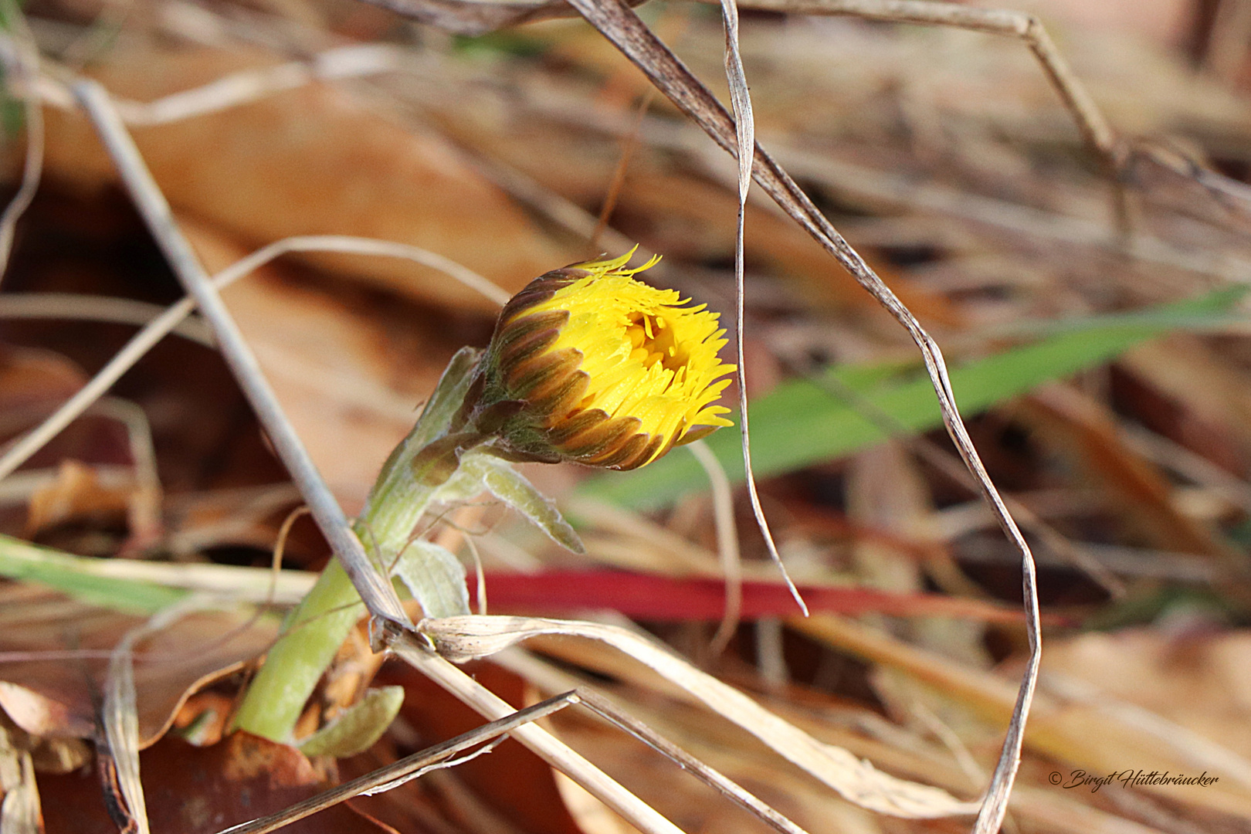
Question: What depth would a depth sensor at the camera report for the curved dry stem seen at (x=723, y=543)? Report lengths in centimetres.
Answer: Around 11.6cm

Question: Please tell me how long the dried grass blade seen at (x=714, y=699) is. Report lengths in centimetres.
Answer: Around 4.0cm

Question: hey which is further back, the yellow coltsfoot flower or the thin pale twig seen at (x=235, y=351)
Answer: The thin pale twig

